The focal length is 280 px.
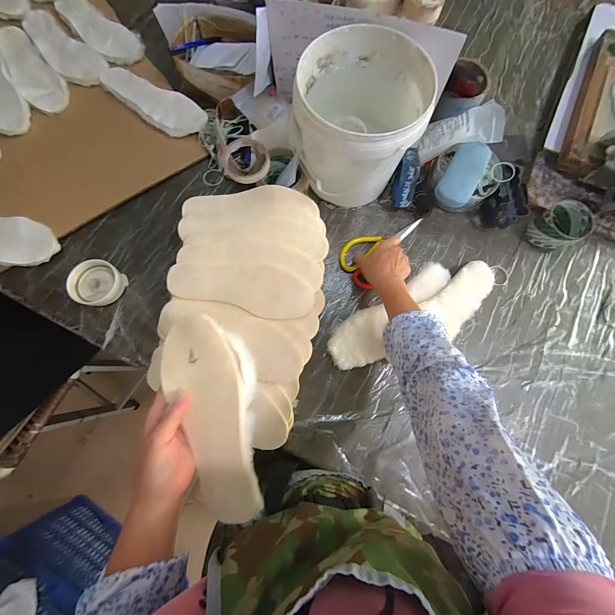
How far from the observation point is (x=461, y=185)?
493mm

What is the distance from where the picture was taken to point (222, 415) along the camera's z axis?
0.318 metres

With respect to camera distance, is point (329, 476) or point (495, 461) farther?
point (329, 476)

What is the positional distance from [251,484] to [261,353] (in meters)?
0.185

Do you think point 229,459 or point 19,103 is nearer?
point 229,459

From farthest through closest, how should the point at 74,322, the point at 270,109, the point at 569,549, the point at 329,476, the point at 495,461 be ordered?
the point at 270,109, the point at 74,322, the point at 329,476, the point at 495,461, the point at 569,549

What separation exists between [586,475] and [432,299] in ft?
1.256

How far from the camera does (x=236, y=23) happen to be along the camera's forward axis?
2.009ft

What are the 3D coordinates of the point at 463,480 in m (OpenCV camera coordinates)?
(0.122, 0.135, 0.217)

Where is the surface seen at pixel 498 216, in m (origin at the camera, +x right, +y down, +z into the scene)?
(0.363, -0.174, 0.529)

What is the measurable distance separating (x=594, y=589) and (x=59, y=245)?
0.778m

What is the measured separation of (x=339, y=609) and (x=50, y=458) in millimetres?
1460

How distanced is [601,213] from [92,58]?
112.5 cm

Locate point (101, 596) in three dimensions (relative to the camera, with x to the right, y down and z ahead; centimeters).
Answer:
(-18.5, 26.0, 25.0)

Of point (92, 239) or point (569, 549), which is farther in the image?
point (92, 239)

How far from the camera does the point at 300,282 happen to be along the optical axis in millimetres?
474

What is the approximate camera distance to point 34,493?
1.085 meters

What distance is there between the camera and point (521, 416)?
49.0 centimetres

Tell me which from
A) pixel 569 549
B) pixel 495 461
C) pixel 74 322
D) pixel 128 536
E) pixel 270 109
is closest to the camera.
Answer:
pixel 569 549

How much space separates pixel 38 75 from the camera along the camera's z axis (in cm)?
60.4

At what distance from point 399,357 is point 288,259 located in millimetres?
243

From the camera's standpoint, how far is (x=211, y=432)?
32.0 cm

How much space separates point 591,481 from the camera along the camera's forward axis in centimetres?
46.6
